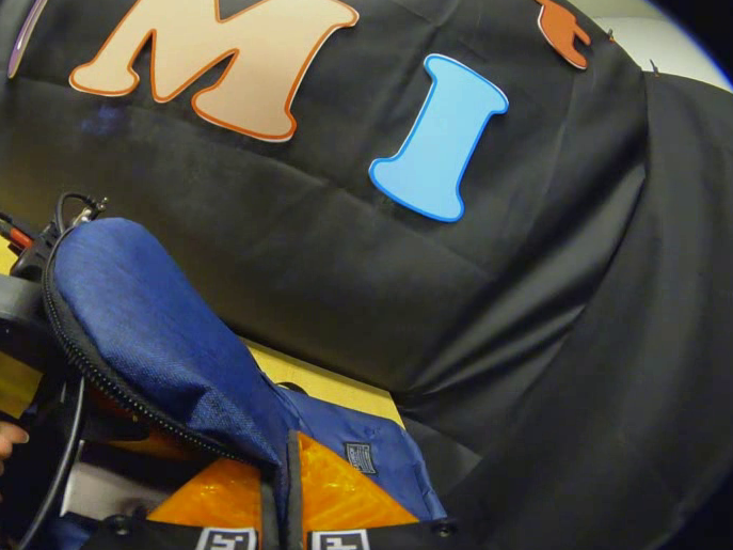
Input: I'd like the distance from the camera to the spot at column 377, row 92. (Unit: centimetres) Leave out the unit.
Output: 44.9
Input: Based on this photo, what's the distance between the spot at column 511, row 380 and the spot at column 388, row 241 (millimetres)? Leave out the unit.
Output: 412
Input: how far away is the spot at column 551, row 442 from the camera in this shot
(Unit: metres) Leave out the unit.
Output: 0.520
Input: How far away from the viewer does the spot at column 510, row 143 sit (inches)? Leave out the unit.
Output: 20.8
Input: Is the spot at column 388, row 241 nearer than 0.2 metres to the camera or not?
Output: No.
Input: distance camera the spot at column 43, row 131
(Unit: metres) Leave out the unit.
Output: 0.329
